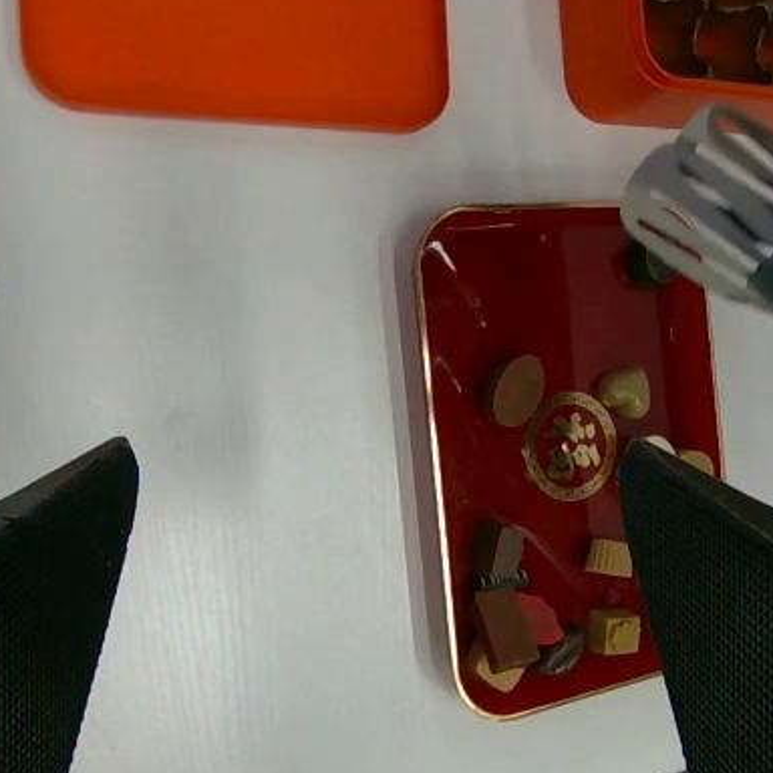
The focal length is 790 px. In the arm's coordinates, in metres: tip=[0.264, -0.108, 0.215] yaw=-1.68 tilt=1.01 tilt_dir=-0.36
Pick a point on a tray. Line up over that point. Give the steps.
Tray: pixel (520, 278)
Spot straight below the gripper: (208, 444)
Offset right in the image: about 0.150 m
Offset up in the image: about 0.081 m
Image right, in the arm's axes = (cos(yaw), sin(yaw)) = (cos(-1.68), sin(-1.68)) = (-0.109, -0.994)
Image up, in the arm's axes = (-sin(yaw), cos(yaw)) = (0.994, -0.109)
Move = offset right * image right + offset up * image up = 0.150 * (-0.109, -0.994) + 0.081 * (0.994, -0.109) = (0.064, -0.158) m
Goal = tip + move = (0.264, -0.108) + (0.064, -0.158) = (0.328, -0.266) m
Distance to move = sqrt(0.064^2 + (-0.158)^2) = 0.170 m
Lined up to begin with (within 0.02 m)? 0.170 >= 0.02, so no
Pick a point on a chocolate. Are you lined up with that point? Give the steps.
Chocolate: pixel (560, 657)
Spot straight below the gripper: (208, 444)
Offset right in the image: about 0.168 m
Offset up in the image: about -0.103 m
Image right, in the arm's axes = (cos(yaw), sin(yaw)) = (cos(-1.68), sin(-1.68)) = (-0.109, -0.994)
Image up, in the arm's axes = (-sin(yaw), cos(yaw)) = (0.994, -0.109)
Move = offset right * image right + offset up * image up = 0.168 * (-0.109, -0.994) + (-0.103) * (0.994, -0.109) = (-0.121, -0.156) m
Goal = tip + move = (0.264, -0.108) + (-0.121, -0.156) = (0.143, -0.264) m
Distance to move = sqrt((-0.121)^2 + (-0.156)^2) = 0.197 m
Lined up (within 0.02 m)? 0.197 >= 0.02, so no
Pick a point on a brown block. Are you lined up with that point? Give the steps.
Brown block: pixel (614, 627)
Spot straight below the gripper: (208, 444)
Offset right in the image: about 0.199 m
Offset up in the image: about -0.092 m
Image right, in the arm's axes = (cos(yaw), sin(yaw)) = (cos(-1.68), sin(-1.68)) = (-0.109, -0.994)
Image up, in the arm's axes = (-sin(yaw), cos(yaw)) = (0.994, -0.109)
Move = offset right * image right + offset up * image up = 0.199 * (-0.109, -0.994) + (-0.092) * (0.994, -0.109) = (-0.113, -0.188) m
Goal = tip + move = (0.264, -0.108) + (-0.113, -0.188) = (0.151, -0.296) m
Distance to move = sqrt((-0.113)^2 + (-0.188)^2) = 0.219 m
Lined up (within 0.02 m)? 0.219 >= 0.02, so no
